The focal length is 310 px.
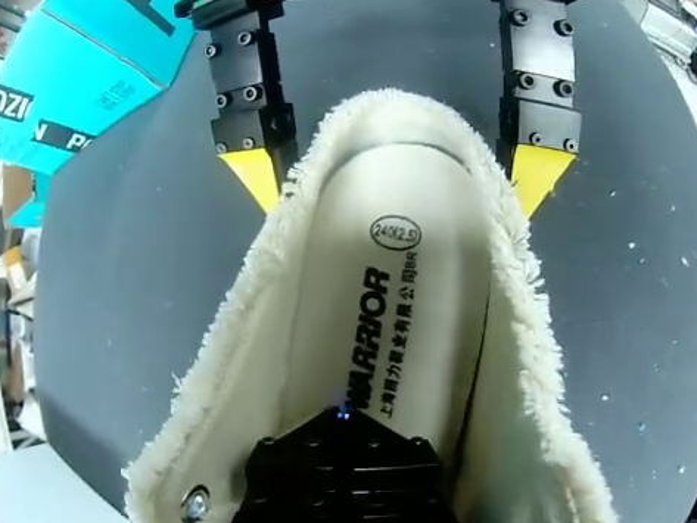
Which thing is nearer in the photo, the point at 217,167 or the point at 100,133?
the point at 217,167

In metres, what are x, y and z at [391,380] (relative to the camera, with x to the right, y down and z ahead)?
(0.014, 0.037, 0.093)

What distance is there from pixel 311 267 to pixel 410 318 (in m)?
0.036

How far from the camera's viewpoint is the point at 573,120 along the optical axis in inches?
2.56

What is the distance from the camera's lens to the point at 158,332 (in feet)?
0.539

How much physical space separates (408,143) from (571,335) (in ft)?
0.335

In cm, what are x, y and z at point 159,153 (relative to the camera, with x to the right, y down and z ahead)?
(-13.7, -8.4, 19.0)

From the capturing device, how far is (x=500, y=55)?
0.438ft

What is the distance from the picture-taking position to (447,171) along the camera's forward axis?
9.5 centimetres

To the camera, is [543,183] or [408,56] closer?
[543,183]

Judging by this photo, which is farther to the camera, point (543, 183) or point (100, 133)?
point (100, 133)

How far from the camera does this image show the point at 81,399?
186mm

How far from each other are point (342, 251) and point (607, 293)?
0.119 metres

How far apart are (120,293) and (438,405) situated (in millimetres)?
217

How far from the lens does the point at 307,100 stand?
15.9 cm

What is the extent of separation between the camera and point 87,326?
0.191 metres

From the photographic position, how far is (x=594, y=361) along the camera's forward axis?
0.330ft
